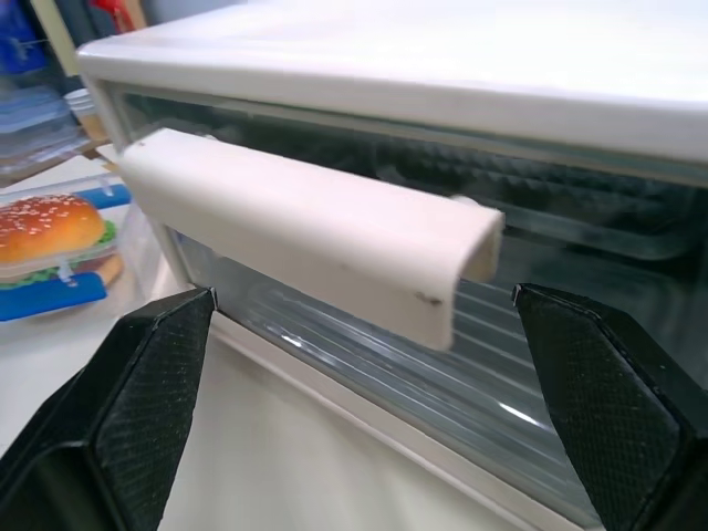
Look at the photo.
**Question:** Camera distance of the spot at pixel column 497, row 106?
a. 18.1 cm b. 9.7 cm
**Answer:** b. 9.7 cm

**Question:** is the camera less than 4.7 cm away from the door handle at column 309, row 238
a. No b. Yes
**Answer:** a. No

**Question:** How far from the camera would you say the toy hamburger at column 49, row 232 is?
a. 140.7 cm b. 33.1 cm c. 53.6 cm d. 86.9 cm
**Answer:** b. 33.1 cm

